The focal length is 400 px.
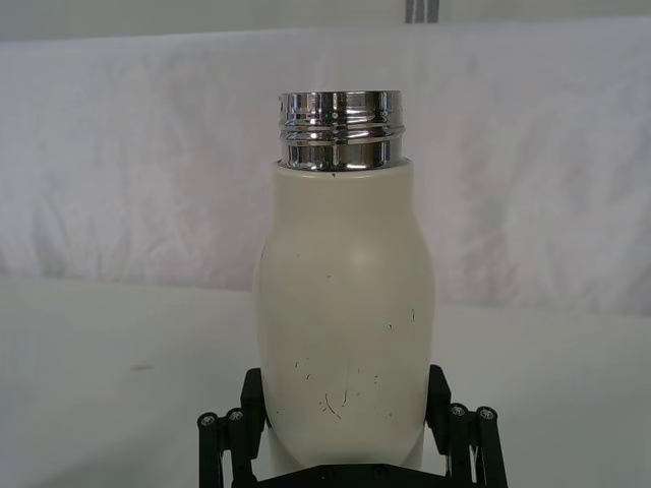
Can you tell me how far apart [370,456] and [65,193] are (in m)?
0.60

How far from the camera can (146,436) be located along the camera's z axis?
0.29 metres

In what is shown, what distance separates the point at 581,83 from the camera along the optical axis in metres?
0.43

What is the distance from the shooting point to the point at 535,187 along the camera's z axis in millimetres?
467

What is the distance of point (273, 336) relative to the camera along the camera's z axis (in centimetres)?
13.9

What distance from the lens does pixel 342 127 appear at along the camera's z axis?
11.7cm

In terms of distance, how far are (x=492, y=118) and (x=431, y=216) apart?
0.13 meters

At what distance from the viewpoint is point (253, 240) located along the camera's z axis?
21.55 inches

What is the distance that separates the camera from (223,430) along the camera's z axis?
0.15 m

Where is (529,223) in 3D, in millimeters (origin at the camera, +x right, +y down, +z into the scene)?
(242, -33, 482)

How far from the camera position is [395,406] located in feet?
0.47

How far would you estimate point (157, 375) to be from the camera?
13.91 inches

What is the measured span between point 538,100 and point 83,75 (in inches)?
21.76

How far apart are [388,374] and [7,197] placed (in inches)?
26.92

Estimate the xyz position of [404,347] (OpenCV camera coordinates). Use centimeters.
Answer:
(2.6, 3.3, 13.6)

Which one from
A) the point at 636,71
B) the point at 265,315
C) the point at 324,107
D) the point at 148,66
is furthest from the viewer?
the point at 148,66

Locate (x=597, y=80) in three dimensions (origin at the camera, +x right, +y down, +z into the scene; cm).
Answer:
(28.6, -18.1, 42.4)

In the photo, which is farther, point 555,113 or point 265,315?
point 555,113

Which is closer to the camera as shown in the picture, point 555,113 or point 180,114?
point 555,113

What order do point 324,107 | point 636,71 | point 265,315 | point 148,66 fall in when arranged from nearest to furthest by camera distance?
point 324,107
point 265,315
point 636,71
point 148,66

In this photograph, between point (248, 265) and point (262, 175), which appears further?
point (248, 265)

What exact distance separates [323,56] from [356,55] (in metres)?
0.04

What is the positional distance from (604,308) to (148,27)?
86.2 centimetres
